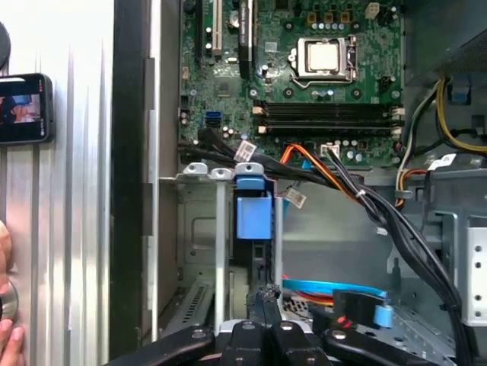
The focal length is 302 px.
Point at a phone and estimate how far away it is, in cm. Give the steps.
Pixel: (24, 106)
Edge pixels: (27, 73), (27, 143)
Apparent size = 143 - 73 = 70 px
True size: about 8.1 cm
Distance from the camera = focal length * true size / apparent size = 302 * 8.1 / 70 = 34.9 cm
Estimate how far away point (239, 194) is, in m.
0.193
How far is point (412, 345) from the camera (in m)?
0.237
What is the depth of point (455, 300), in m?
0.212
